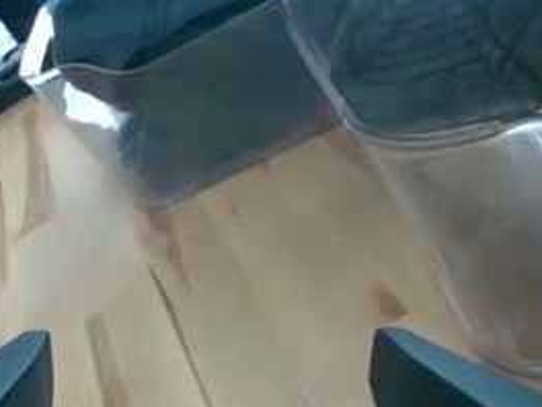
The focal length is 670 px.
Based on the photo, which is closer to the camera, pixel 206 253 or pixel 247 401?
pixel 247 401

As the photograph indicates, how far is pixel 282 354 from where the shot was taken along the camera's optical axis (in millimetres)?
278

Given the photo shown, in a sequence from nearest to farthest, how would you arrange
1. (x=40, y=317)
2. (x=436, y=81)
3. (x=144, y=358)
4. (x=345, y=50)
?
(x=436, y=81) → (x=345, y=50) → (x=144, y=358) → (x=40, y=317)

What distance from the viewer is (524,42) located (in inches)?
6.17

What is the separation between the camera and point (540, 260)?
26.4 cm

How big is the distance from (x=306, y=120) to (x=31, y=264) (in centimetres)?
19.7

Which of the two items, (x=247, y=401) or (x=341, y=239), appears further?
(x=341, y=239)

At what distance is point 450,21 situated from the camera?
0.196 m

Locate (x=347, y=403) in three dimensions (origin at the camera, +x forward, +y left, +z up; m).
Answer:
(0.247, -0.028, -0.074)

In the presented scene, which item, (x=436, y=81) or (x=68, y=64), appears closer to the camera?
(x=436, y=81)

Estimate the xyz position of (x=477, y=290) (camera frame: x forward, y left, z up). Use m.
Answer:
(0.264, -0.076, -0.033)

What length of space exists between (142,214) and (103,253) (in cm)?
3.5

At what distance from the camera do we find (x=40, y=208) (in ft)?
1.563

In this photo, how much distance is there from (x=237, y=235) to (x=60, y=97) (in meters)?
0.127

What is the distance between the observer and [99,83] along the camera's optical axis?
0.341 metres

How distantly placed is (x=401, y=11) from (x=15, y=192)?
0.388 meters

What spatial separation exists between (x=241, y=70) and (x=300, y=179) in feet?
0.215

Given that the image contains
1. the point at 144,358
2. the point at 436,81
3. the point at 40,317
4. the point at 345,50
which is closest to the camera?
the point at 436,81

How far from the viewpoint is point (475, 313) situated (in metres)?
0.256

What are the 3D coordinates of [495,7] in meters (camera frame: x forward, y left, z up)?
(0.168, -0.051, 0.045)

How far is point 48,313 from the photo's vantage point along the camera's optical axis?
36.8cm

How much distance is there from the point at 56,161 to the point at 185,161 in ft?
0.622

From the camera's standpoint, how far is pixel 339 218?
1.084 feet
